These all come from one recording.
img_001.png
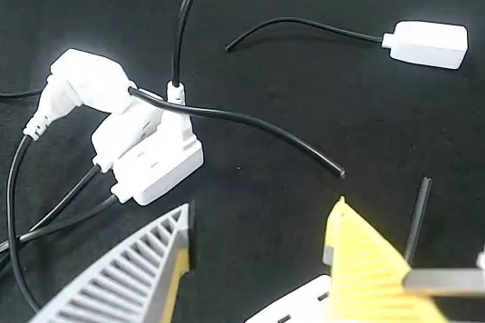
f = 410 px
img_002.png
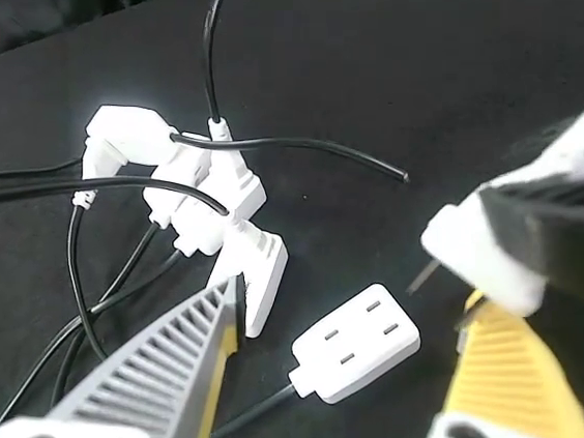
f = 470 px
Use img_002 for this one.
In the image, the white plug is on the right.
